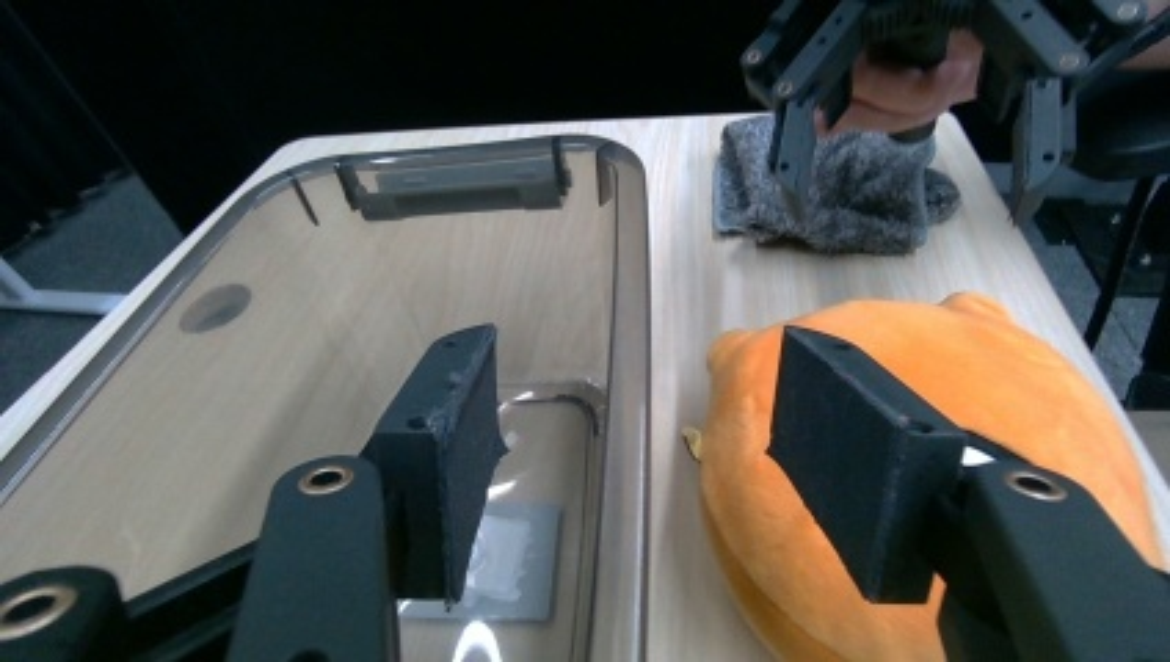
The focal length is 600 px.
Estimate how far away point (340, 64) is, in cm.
114.0
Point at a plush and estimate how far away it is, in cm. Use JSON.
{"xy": [986, 370], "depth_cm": 16.6}
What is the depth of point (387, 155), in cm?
25.5
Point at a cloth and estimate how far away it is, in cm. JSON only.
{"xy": [878, 197], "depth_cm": 35.5}
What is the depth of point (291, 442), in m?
0.256
